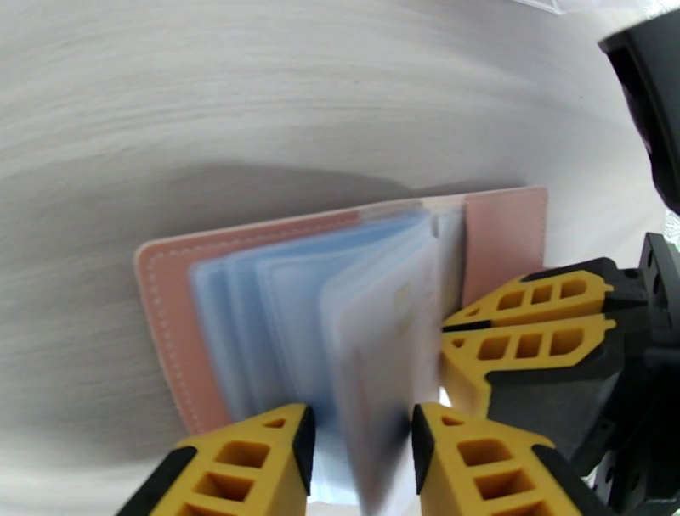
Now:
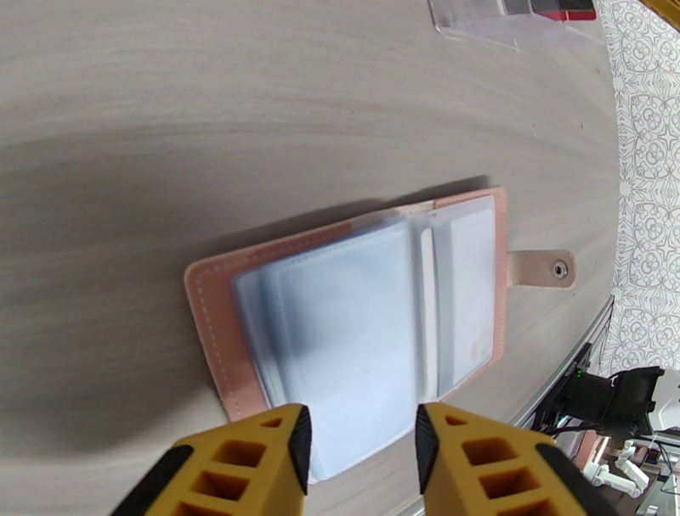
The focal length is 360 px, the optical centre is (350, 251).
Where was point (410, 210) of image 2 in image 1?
[435, 202]
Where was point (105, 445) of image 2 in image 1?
[91, 464]
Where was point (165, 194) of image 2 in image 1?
[123, 201]
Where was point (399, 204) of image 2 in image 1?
[423, 194]
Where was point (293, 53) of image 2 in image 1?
[275, 18]
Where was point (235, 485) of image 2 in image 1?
on the gripper
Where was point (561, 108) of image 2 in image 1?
[608, 79]
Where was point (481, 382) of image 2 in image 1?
hidden
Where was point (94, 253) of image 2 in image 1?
[54, 272]
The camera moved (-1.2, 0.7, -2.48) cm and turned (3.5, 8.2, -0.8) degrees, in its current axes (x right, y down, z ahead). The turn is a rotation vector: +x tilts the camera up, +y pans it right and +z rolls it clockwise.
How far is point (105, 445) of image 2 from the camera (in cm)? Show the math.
In image 1: (91, 464)
Lens distortion: too large to triangulate
Estimated depth ≈ 7.8 cm
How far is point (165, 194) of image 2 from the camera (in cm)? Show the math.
In image 1: (123, 201)
Lens distortion: too large to triangulate
Estimated depth ≈ 8.7 cm
